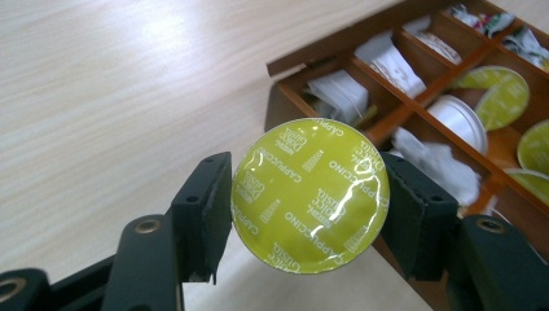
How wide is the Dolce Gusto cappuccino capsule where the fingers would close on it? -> 4.6 cm.
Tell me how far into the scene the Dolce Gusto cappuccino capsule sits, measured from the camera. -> 7.9 cm.
